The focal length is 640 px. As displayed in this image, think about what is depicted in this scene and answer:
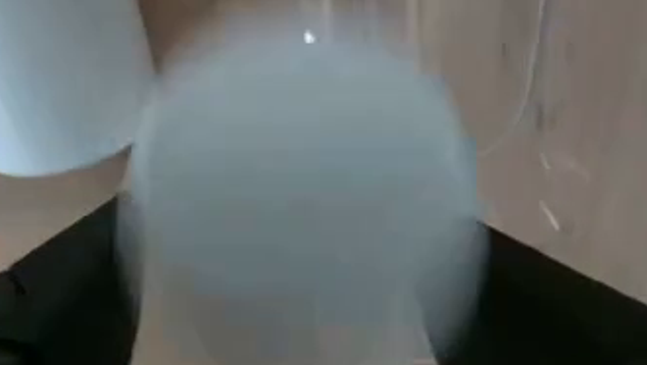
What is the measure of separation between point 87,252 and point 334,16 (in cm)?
9.2

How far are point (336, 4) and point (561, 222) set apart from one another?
0.103 m

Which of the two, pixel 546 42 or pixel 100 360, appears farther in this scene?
pixel 546 42

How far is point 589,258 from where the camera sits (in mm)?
218

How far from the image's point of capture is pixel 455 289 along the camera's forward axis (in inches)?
3.72

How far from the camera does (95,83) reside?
106mm

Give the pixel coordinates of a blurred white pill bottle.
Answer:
(298,193)

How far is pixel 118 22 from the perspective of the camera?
0.104 m

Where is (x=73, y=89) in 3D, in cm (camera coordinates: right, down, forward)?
(-4.3, -1.6, 10.4)

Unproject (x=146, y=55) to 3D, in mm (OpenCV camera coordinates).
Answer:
(-34, -24, 115)

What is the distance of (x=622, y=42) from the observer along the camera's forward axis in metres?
0.168

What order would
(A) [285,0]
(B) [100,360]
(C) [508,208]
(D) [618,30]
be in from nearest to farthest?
(B) [100,360], (A) [285,0], (D) [618,30], (C) [508,208]

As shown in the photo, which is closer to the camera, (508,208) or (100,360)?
(100,360)

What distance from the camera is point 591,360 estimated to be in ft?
0.225

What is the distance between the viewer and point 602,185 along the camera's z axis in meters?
0.198

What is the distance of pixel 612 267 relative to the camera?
0.223 metres
